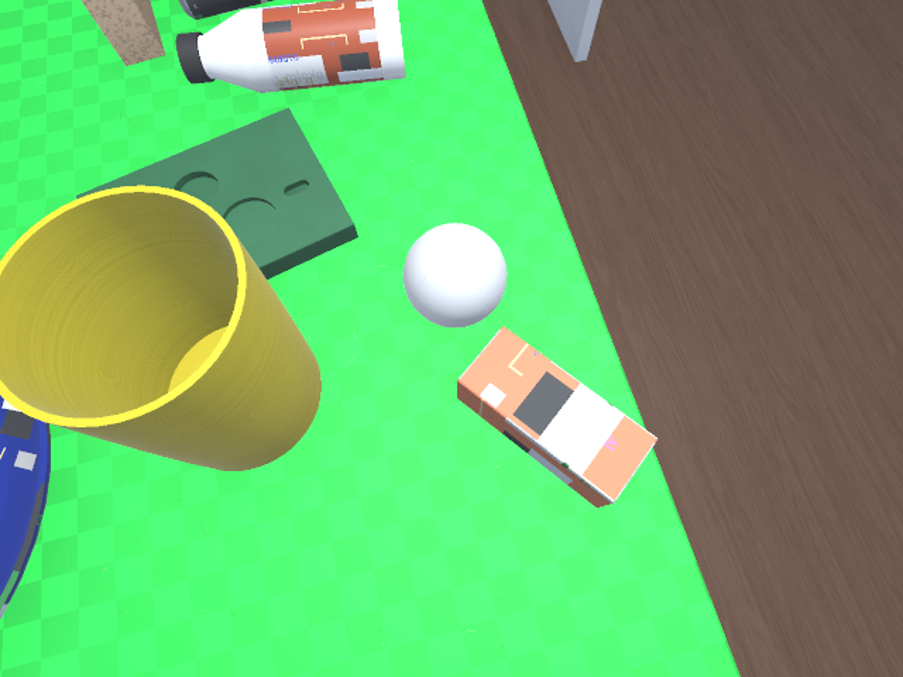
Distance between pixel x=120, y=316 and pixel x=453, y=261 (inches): 6.3
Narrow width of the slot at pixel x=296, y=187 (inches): 0.3
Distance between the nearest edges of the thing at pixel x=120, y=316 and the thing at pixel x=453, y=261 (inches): 2.3
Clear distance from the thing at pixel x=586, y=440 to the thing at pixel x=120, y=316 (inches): 2.9
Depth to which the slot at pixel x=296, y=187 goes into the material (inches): 0.2
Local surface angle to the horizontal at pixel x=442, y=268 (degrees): 23
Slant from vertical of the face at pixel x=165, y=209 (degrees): 0
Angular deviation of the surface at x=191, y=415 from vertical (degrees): 0
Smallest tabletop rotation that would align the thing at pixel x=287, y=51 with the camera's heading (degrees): 85
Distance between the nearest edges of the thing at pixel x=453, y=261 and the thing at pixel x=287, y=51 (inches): 5.2
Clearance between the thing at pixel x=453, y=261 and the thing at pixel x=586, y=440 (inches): 0.5
